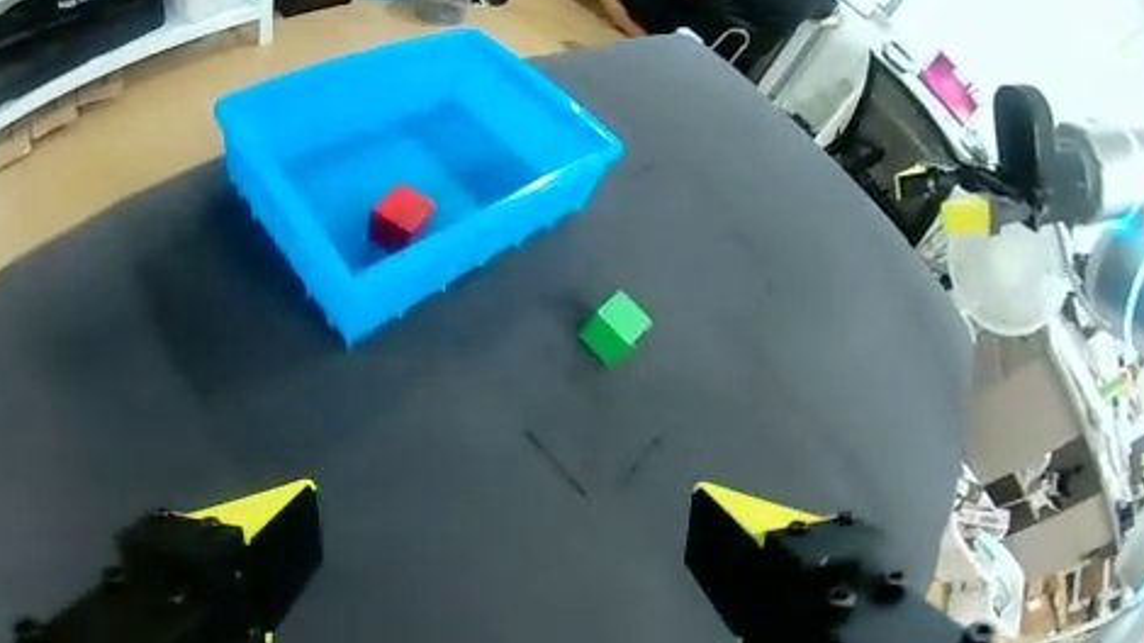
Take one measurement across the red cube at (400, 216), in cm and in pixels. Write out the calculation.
Real size ≈ 4.1 cm
Endpoints: (381, 244), (418, 190)
Apparent size = √((418 - 381)² + (244 - 190)²) = 65 px
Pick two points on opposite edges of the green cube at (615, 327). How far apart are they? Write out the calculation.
Real size ≈ 4.2 cm
Endpoints: (591, 352), (638, 306)
Apparent size = √((638 - 591)² + (352 - 306)²) = 66 px
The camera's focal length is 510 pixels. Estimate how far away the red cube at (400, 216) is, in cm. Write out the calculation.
Depth = focal length · real size / apparent size = 510 · 4.1 / 65 = 32.2 cm
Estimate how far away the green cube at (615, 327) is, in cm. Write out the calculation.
Depth = focal length · real size / apparent size = 510 · 4.2 / 66 = 32.5 cm
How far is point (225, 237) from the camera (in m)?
0.299
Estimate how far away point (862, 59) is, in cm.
200.7
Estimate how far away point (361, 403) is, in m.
0.269
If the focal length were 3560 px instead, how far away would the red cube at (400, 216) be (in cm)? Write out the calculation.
Depth = focal length · real size / apparent size = 3560 · 4.1 / 65 = 224.6 cm
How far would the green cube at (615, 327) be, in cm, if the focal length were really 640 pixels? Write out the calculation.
Depth = focal length · real size / apparent size = 640 · 4.2 / 66 = 40.7 cm
